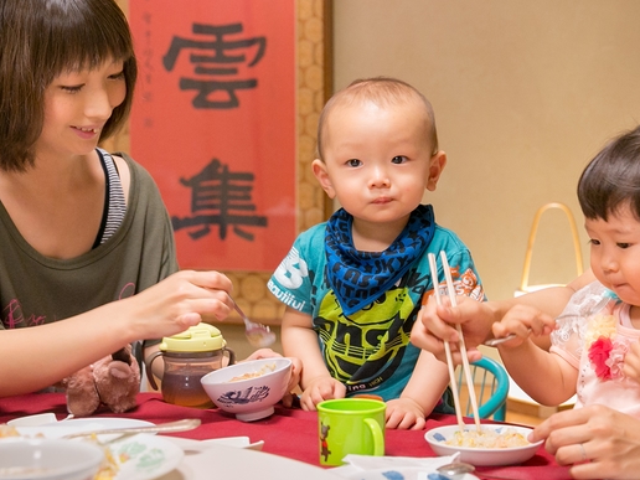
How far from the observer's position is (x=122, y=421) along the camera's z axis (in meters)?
1.31

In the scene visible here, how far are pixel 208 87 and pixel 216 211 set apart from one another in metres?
0.51

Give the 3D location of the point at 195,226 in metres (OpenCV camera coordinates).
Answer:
(-0.52, -0.06, 3.86)

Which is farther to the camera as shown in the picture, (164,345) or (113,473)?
(164,345)

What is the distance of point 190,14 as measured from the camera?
3802mm

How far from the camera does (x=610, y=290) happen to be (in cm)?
159

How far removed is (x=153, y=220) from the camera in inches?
80.2

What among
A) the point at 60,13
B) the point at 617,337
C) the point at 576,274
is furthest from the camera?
the point at 576,274

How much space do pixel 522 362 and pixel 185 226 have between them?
2.58 m

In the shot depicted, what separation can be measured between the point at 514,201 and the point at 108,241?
2.11 m

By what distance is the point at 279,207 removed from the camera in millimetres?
3757

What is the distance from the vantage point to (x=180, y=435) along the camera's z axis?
1.40 m

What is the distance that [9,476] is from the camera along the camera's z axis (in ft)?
2.09

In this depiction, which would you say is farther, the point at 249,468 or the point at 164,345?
the point at 164,345

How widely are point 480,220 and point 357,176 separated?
6.51ft

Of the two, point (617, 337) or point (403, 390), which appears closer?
point (617, 337)

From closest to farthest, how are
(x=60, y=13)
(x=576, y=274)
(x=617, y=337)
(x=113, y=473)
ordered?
(x=113, y=473) → (x=617, y=337) → (x=60, y=13) → (x=576, y=274)

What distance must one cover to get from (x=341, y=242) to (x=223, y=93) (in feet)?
6.73

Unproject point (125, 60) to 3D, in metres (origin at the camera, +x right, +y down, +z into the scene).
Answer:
(-0.40, -0.37, 1.91)

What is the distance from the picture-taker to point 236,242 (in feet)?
12.5

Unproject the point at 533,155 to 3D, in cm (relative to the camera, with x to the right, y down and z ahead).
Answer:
(86, -34, 361)

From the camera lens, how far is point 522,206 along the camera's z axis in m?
3.64

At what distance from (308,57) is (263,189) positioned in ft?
1.85
